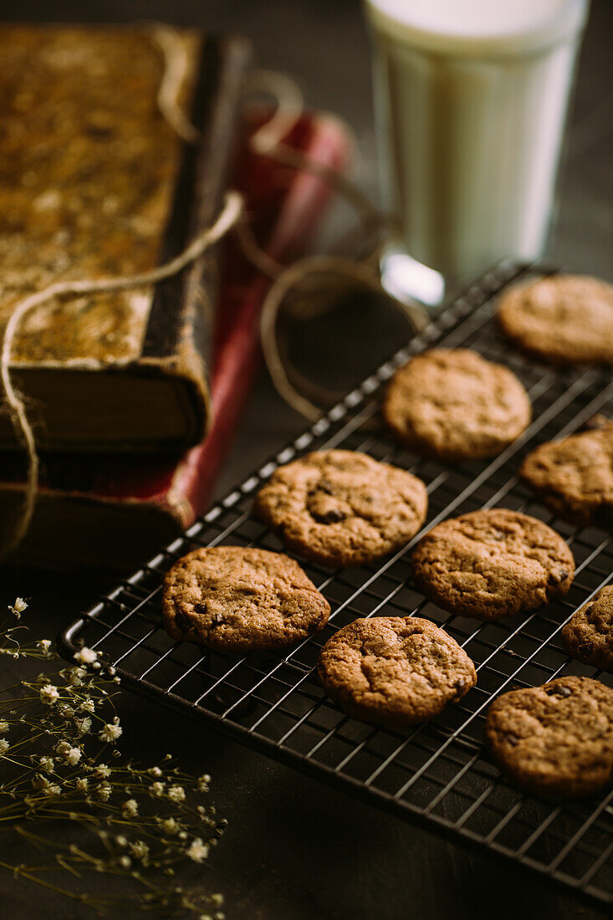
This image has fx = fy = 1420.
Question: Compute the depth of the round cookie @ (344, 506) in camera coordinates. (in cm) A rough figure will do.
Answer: 51

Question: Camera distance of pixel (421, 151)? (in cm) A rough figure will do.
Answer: 62

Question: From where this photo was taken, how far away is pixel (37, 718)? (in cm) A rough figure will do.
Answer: 49

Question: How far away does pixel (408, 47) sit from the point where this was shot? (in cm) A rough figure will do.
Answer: 58

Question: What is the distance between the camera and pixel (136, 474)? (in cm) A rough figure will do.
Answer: 52

